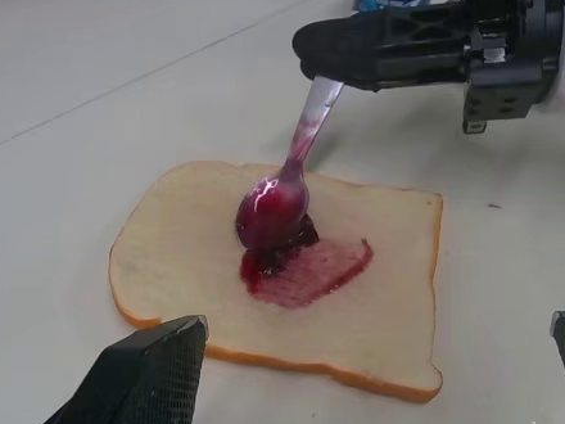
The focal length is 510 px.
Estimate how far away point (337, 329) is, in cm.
19.9
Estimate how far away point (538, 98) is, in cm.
21.0
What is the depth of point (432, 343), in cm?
20.2
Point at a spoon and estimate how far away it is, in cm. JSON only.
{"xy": [272, 207], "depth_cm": 20.4}
